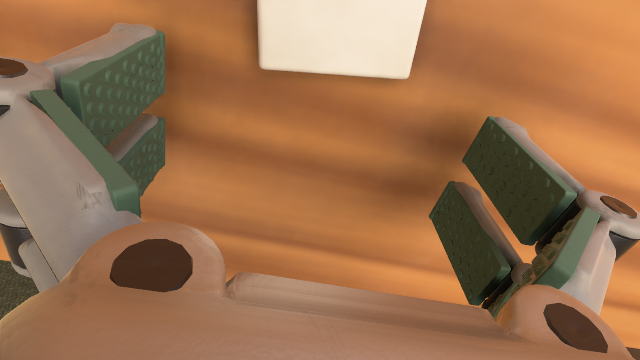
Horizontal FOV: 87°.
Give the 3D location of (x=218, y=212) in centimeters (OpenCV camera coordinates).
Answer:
(-5.1, 1.6, 17.0)

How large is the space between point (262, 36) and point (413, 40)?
0.168 ft

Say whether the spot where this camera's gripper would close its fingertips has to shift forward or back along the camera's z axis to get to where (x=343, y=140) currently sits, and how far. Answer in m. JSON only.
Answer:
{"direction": "forward", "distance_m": 0.019}

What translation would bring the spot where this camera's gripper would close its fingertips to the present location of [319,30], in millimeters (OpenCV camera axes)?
(0, -35, -15)

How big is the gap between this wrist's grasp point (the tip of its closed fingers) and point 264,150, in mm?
32

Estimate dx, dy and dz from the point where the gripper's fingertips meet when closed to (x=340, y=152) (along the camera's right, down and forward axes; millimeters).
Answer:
(9, 3, 22)

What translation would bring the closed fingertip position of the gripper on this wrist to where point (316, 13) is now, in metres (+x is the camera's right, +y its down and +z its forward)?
(-0.001, -0.039, -0.018)

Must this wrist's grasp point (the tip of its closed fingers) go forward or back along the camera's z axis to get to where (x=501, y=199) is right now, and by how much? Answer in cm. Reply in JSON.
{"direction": "back", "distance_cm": 2.0}

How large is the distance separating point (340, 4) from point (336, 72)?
0.022m

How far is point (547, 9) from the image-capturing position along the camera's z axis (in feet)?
0.386

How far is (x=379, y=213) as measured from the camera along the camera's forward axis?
17.2 cm

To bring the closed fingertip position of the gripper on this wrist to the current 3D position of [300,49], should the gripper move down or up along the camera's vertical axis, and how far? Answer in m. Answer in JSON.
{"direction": "up", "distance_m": 0.030}

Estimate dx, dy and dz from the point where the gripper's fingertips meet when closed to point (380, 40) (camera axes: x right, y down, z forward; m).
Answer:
(0.020, -0.032, -0.013)

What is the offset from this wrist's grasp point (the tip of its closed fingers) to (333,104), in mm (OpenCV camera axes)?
(5, -15, 9)

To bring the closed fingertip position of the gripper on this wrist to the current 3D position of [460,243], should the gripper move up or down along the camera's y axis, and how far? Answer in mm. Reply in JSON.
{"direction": "down", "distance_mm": 39}

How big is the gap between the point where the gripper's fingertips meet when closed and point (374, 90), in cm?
3.0

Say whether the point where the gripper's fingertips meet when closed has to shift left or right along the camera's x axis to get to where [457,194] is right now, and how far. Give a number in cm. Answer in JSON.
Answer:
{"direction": "right", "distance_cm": 5.4}

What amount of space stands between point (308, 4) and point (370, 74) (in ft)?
0.104

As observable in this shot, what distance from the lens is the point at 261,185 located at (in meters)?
0.160

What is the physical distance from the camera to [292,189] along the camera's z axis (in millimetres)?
162
